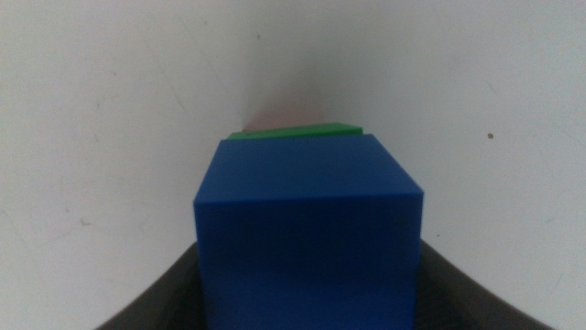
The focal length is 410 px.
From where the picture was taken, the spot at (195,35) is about 23 cm away.
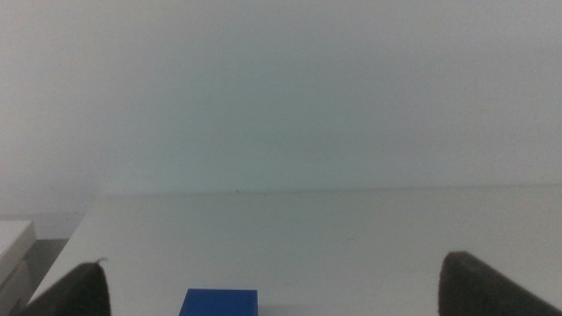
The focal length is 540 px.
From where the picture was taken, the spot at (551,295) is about 45 cm away.
